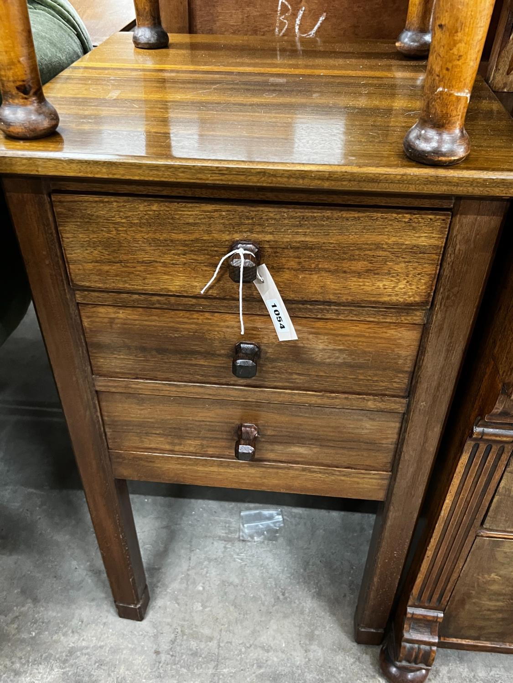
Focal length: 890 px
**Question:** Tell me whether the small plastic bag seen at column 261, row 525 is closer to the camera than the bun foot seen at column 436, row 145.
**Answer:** nope

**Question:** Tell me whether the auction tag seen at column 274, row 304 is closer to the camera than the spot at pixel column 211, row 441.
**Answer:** yep

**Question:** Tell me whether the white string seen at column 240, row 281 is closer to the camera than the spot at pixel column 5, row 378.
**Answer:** yep

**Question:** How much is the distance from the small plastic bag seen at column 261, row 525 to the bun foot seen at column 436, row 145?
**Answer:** roughly 85 cm

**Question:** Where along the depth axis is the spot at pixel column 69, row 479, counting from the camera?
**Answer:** roughly 159 cm

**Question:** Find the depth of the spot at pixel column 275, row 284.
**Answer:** roughly 92 cm

